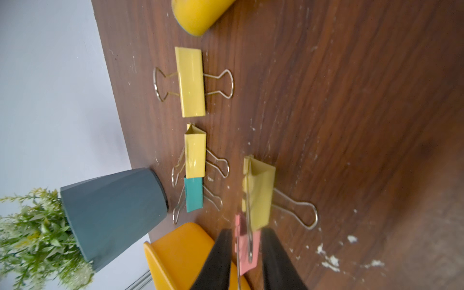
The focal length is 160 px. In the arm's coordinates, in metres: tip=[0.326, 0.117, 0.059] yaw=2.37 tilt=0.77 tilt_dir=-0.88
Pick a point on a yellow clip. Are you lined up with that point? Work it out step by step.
Yellow clip: at (258, 171)
Where the gripper would land, going straight down: (281, 200)
Gap right in the picture ≈ -0.013 m
Gap up in the picture ≈ 0.024 m
Picture right, in the arm's axes = (cos(yaw), sin(yaw)) = (cos(2.37), sin(2.37)) = (-0.717, 0.697)
Picture up, in the arm's axes = (-sin(yaw), cos(yaw)) = (-0.697, -0.717)
Move = gap right × picture right + gap up × picture up = -0.013 × (-0.717, 0.697) + 0.024 × (-0.697, -0.717) = (-0.007, -0.026) m
Target = tip + move = (0.326, 0.117) + (-0.007, -0.026) = (0.319, 0.091) m
Length of the move = √((-0.007)² + (-0.026)²) = 0.027 m
Lined up (within 0.02 m)? 0.027 ≥ 0.02, so no
